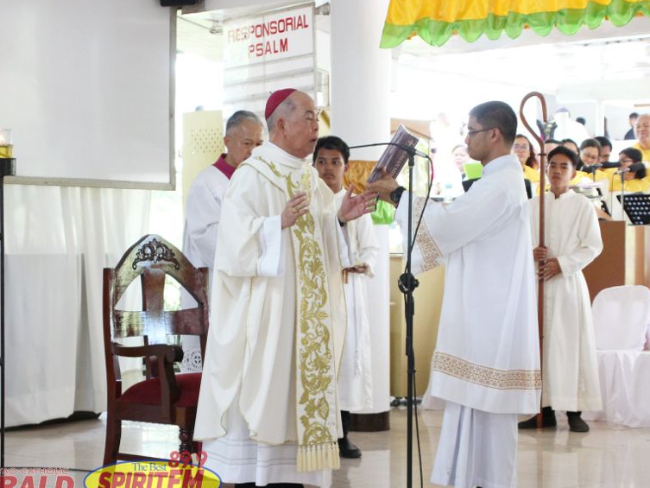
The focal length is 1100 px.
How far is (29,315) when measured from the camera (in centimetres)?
728

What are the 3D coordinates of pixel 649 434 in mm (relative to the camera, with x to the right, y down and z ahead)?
(2109, 1234, 7111)

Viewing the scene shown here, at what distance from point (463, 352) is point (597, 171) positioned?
21.5ft

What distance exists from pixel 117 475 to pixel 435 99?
10074 mm

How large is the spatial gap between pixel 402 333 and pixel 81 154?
2622 mm

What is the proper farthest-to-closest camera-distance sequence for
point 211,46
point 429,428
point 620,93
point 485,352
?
1. point 620,93
2. point 211,46
3. point 429,428
4. point 485,352

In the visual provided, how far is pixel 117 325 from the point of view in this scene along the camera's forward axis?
5.32 metres

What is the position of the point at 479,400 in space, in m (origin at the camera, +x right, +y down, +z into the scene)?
(0.68, 0.68, 4.79)

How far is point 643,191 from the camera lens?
1038 centimetres

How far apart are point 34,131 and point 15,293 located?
107 centimetres

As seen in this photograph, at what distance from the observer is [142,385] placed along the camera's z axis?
5.30 metres

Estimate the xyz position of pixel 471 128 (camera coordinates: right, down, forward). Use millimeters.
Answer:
(666, -525, 4973)

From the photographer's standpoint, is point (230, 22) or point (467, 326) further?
point (230, 22)

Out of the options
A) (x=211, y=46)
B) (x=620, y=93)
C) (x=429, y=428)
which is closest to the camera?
(x=429, y=428)

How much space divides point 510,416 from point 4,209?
3.85 m

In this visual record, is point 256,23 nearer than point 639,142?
Yes

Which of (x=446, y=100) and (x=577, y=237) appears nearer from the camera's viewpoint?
(x=577, y=237)

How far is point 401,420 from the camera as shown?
24.9 feet

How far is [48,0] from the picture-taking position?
23.8 feet

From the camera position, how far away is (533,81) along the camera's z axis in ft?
47.9

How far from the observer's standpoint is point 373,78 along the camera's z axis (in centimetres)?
721

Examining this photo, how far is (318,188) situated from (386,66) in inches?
94.9

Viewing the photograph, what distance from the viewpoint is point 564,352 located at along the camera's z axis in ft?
24.0
